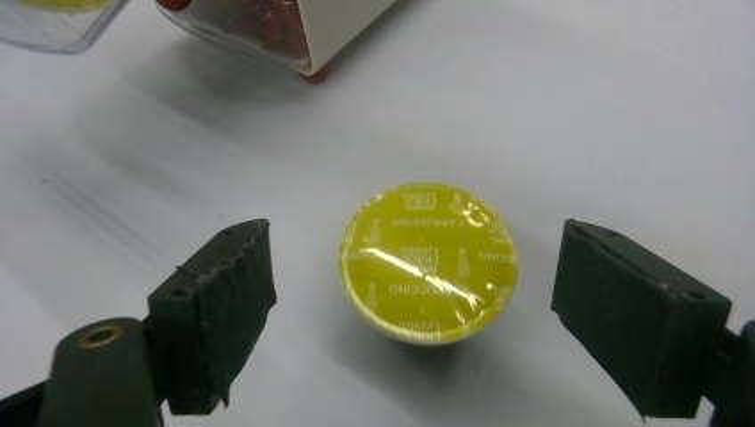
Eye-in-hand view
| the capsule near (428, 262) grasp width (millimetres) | 57 |
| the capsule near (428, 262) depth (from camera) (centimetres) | 12.4 |
